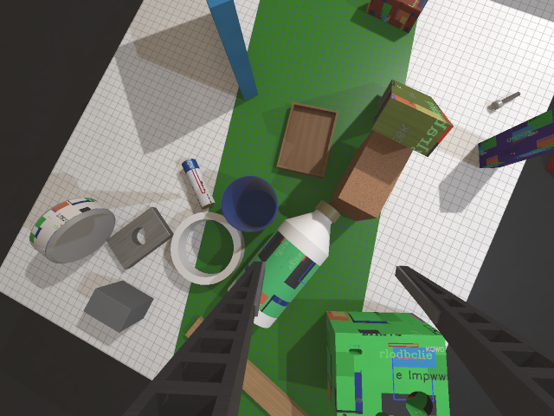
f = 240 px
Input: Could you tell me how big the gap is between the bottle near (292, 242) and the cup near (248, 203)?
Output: 1 cm
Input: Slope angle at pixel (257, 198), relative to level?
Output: 0 deg
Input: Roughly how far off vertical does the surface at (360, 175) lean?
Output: 90 deg
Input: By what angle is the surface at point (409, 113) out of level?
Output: 42 deg
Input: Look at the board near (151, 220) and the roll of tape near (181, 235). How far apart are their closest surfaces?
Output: 1 cm
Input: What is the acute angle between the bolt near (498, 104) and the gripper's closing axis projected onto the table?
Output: 29 deg
